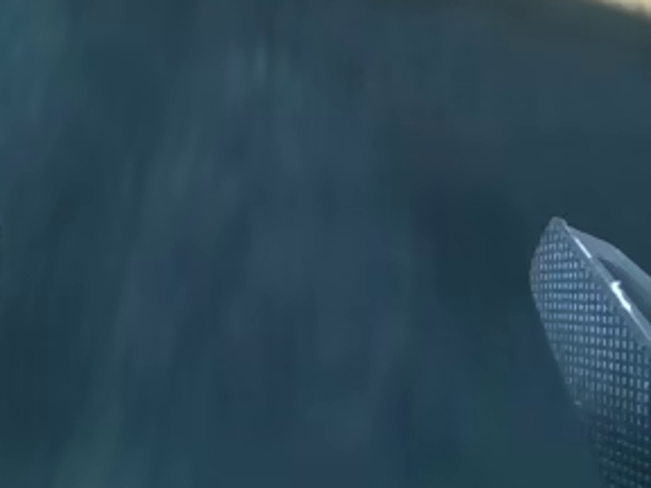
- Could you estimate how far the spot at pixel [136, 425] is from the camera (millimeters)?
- 290mm
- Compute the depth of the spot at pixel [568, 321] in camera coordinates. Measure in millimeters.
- 123mm
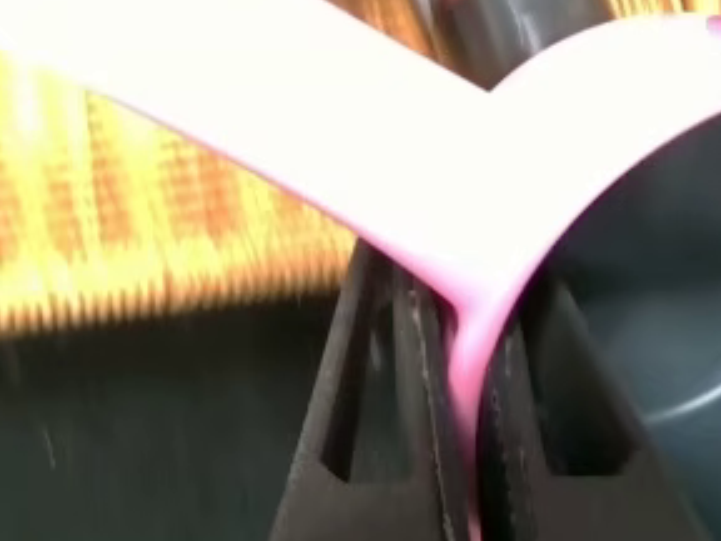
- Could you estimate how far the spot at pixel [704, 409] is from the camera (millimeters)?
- 145mm
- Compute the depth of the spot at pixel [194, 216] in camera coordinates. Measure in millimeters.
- 233mm
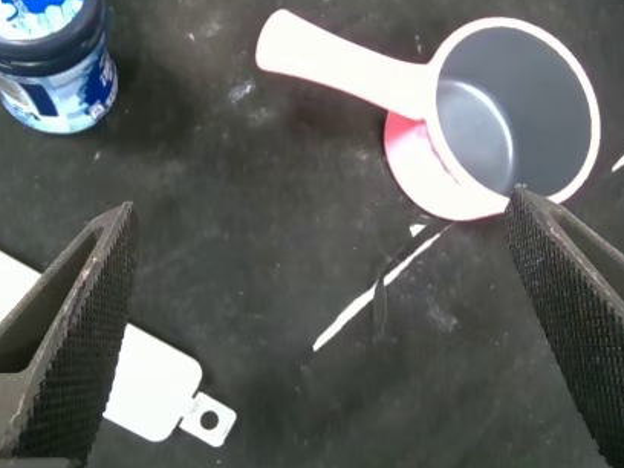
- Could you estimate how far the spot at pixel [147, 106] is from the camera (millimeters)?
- 224mm
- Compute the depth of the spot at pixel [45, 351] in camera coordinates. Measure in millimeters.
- 75mm
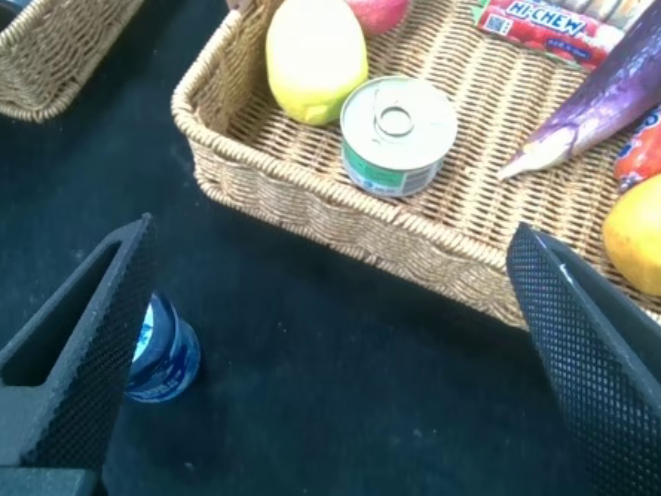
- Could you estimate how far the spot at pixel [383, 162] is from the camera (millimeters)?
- 272mm
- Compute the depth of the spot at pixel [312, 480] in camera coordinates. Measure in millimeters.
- 244mm
